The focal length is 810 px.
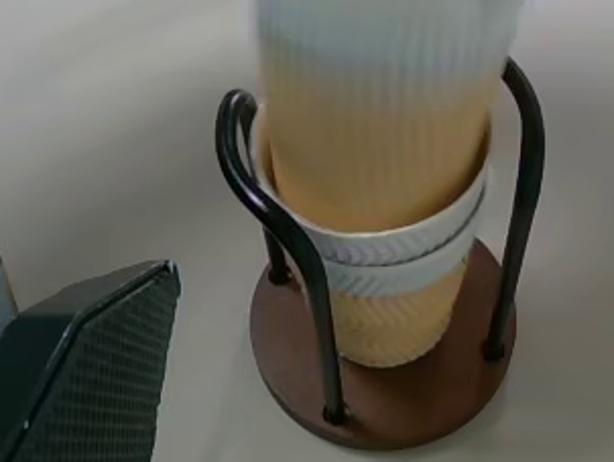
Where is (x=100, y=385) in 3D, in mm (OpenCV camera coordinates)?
(-20, 15, 79)

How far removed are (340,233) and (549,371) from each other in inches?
5.15

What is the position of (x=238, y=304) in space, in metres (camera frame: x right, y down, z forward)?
(-0.026, 0.029, 0.327)

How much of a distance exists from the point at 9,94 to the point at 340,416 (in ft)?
0.79

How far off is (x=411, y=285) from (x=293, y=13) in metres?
0.09

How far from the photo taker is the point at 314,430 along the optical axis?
29.1cm

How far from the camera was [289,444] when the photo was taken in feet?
0.97

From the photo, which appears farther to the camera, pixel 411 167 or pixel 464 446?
pixel 464 446

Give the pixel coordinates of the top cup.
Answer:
[383, 100]

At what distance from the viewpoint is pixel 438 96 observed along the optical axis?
0.18 meters

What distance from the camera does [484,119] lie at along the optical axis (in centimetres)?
20.6

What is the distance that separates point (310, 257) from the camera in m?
0.20

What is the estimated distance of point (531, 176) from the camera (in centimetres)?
21.3

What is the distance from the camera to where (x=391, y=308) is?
0.25 meters

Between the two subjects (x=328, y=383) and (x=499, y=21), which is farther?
(x=328, y=383)

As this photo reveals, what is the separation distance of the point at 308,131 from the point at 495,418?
0.15 metres

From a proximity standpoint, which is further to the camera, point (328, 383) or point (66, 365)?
point (328, 383)

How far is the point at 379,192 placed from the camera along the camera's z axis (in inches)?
8.19

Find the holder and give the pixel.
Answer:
(383, 377)
